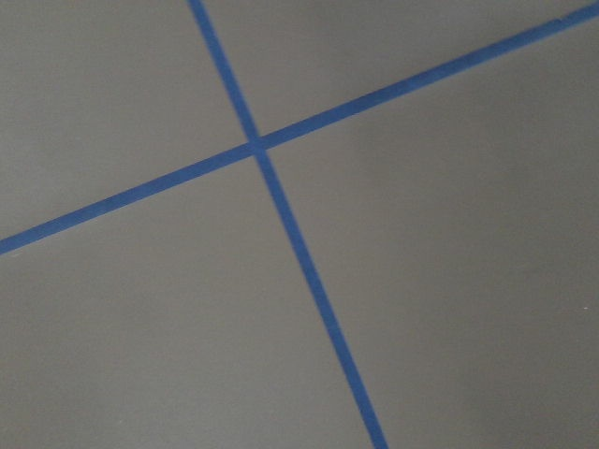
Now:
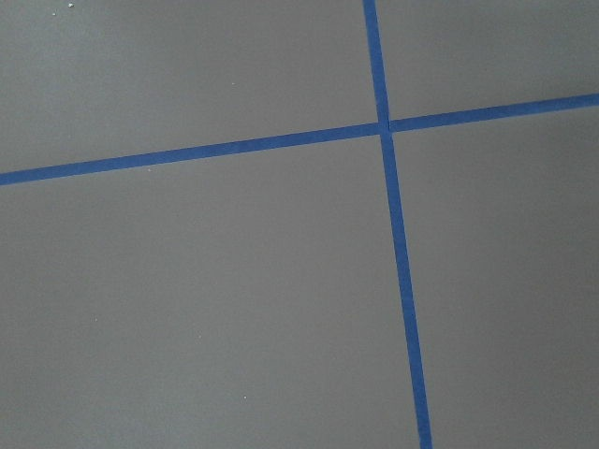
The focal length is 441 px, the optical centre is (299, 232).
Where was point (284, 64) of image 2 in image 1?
[131, 103]
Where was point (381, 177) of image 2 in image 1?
[266, 200]
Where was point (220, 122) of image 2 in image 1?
[78, 183]
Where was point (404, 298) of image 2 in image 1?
[324, 326]
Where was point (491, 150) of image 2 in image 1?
[377, 141]
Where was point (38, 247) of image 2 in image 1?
out of view
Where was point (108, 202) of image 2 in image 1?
out of view
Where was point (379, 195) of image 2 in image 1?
[269, 220]
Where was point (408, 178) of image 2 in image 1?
[295, 194]
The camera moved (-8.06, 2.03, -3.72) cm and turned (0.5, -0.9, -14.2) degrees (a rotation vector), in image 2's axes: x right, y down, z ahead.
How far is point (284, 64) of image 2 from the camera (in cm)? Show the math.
Same point in image 1: (131, 103)
Lens distortion: small
With the camera's turn undone = (131, 103) rotated by (-0.5, 0.9, 14.2) degrees = (175, 72)
Disparity in x = 175 − 284 = -109 px
Pixels from centre = 175 − 299 = -124 px
Depth = (focal length × move right − pixels from centre × move ahead) ÷ disparity = (441 × (-8.06) − (-124) × (-3.72)) ÷ (-109) = (-3554.46 − 461.28) ÷ (-109) = -4015.74 ÷ (-109) = 36.8 cm
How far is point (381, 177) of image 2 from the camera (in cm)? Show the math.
Same point in image 1: (266, 200)
Lens distortion: small
With the camera's turn undone = (266, 200) rotated by (-0.5, 0.9, 14.2) degrees = (281, 198)
Disparity in x = 281 − 381 = -100 px
Pixels from centre = 281 − 299 = -18 px
Depth = (focal length × move right − pixels from centre × move ahead) ÷ disparity = (441 × (-8.06) − (-18) × (-3.72)) ÷ (-100) = (-3554.46 − 66.96) ÷ (-100) = -3621.42 ÷ (-100) = 36.2 cm
